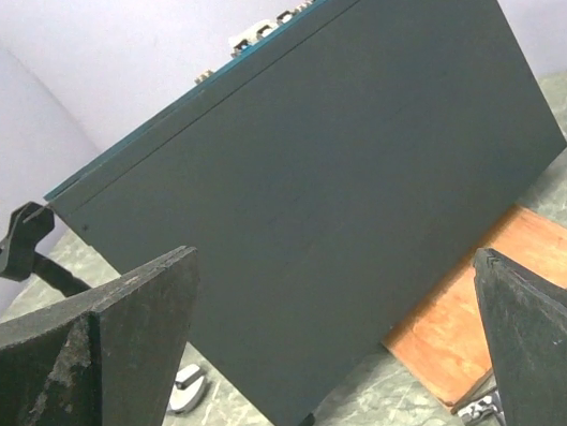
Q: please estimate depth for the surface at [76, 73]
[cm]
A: Depth: 97 centimetres.
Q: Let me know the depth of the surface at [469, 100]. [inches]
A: 18 inches, roughly.
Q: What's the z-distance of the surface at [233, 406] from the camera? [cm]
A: About 53 centimetres.
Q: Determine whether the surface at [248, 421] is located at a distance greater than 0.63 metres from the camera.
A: Nope.
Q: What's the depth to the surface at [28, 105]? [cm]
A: About 100 centimetres from the camera.
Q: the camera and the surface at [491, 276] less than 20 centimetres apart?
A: Yep.
